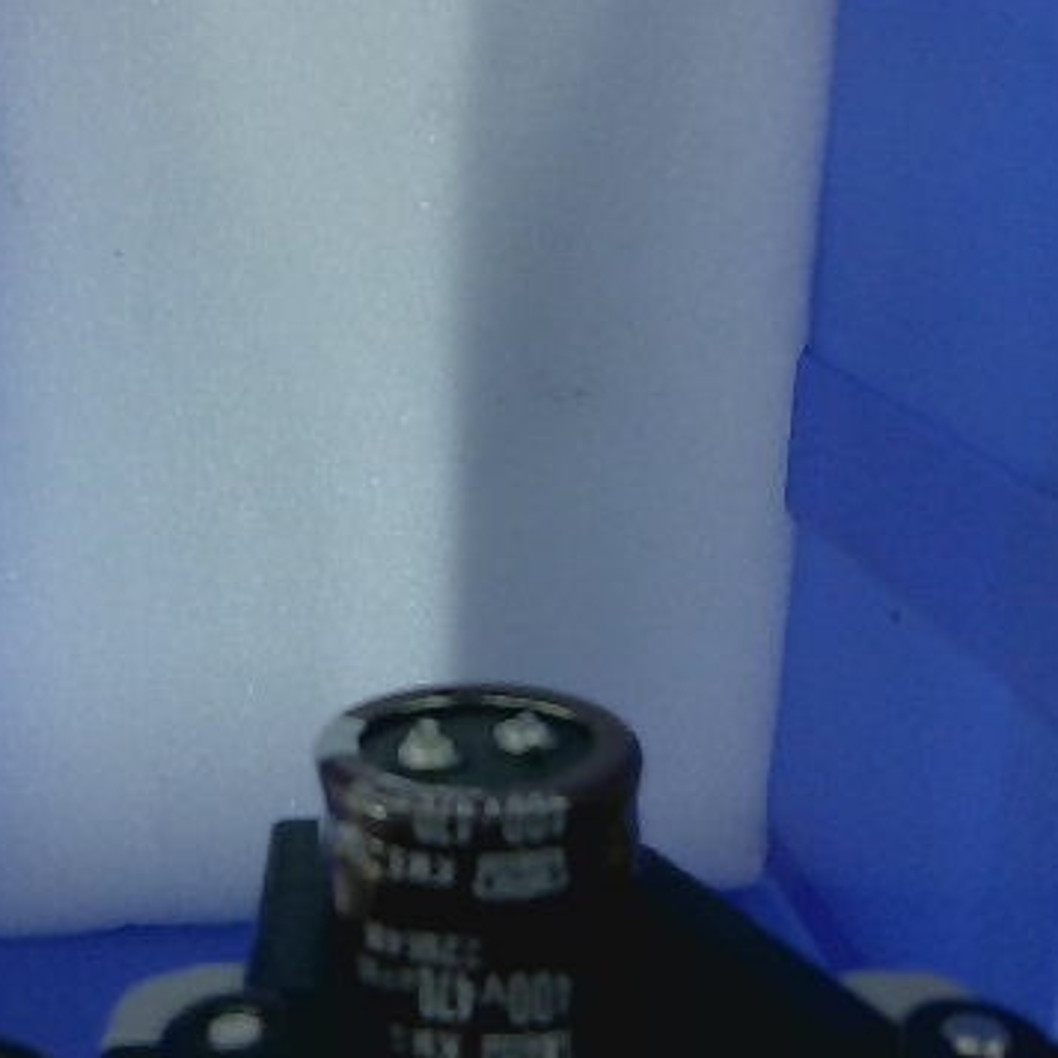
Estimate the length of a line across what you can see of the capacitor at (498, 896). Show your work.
Physical size ≈ 2.8 cm
Endpoints: (334, 896), (631, 896)
Size in pixels = 631 - 334 = 297 px
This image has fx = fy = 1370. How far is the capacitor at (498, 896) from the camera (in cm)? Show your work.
Distance = focal length × physical size / size in pixels = 1370 × 2.8 / 297 = 12.9 cm
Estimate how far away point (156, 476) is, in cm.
29.6
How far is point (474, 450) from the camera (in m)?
0.301
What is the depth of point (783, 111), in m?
0.290
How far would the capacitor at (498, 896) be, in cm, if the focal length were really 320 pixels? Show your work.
Distance = focal length × physical size / size in pixels = 320 × 2.8 / 297 = 3.0 cm
